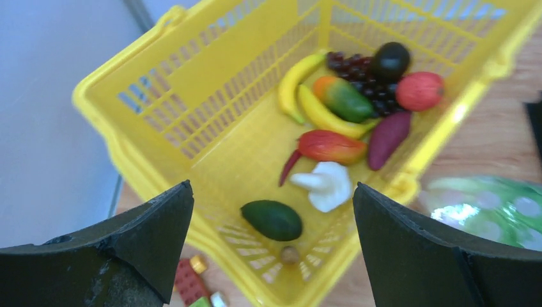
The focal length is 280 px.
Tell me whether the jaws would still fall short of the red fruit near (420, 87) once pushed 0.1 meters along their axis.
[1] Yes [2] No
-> 1
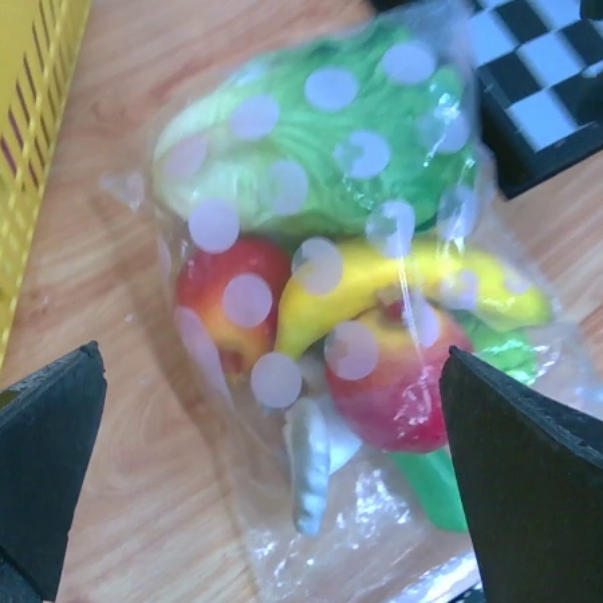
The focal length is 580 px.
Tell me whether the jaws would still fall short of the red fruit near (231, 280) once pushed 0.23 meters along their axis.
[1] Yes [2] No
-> 2
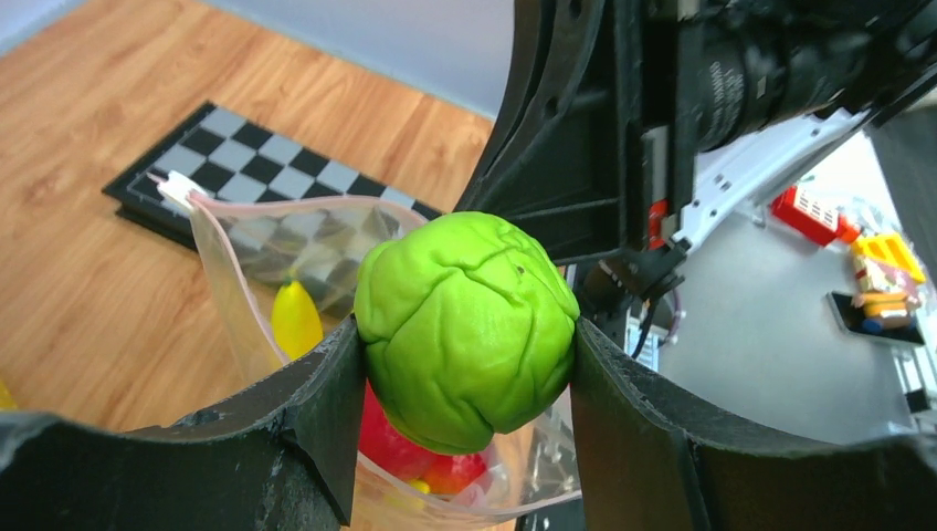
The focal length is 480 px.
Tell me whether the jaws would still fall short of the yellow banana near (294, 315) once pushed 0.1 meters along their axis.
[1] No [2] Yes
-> 1
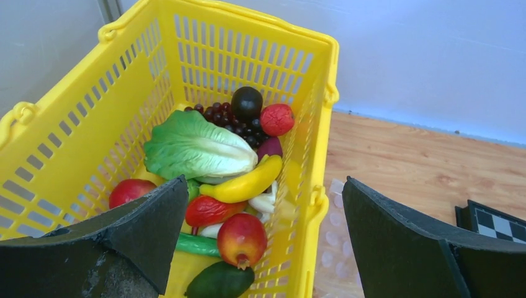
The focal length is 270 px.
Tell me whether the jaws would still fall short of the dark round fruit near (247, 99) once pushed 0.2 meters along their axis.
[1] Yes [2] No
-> 1
